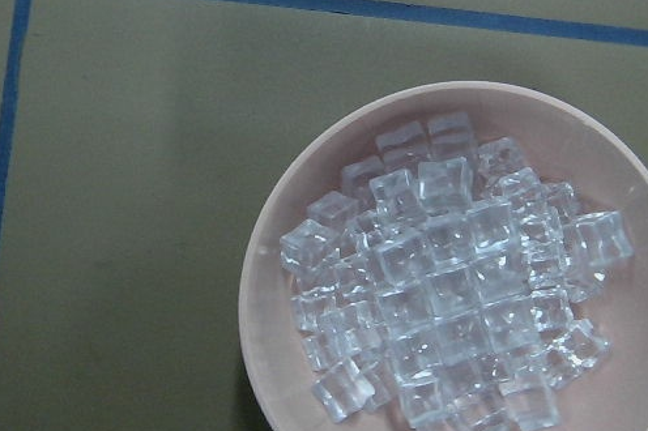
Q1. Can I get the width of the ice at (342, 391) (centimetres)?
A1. 2.4 centimetres

